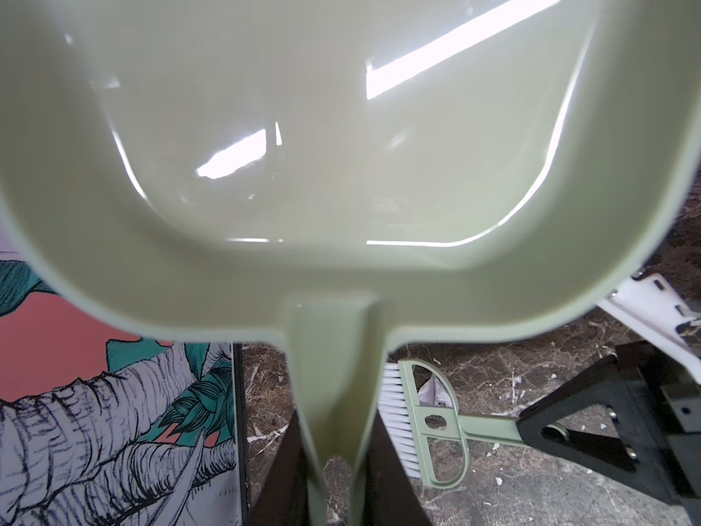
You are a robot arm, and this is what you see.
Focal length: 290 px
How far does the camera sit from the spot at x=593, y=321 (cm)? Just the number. 32.6
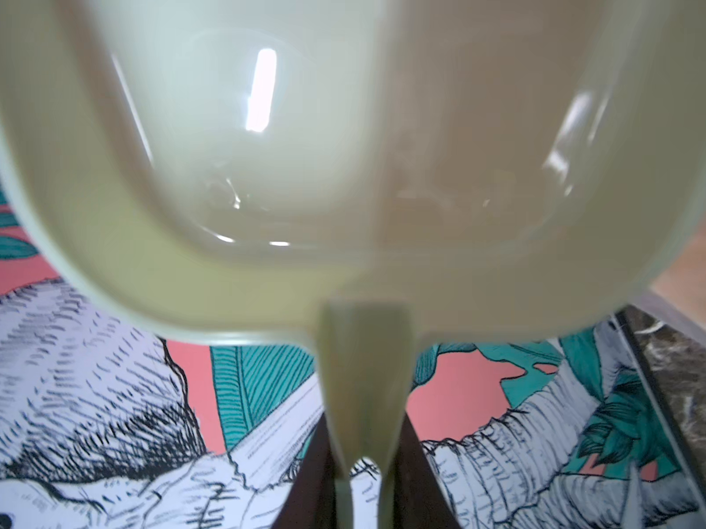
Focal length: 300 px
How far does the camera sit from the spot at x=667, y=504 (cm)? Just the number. 36.3
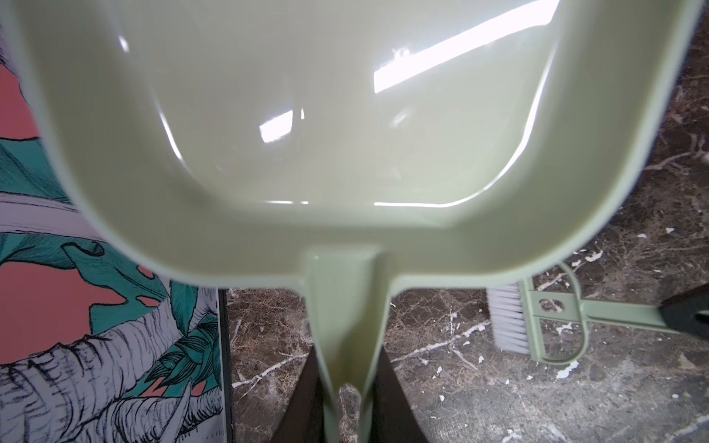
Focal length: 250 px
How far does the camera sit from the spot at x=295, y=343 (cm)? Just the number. 39.7
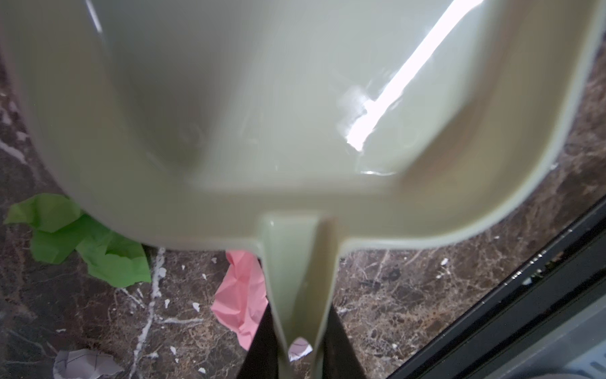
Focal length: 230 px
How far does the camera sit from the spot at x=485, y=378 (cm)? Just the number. 18.8
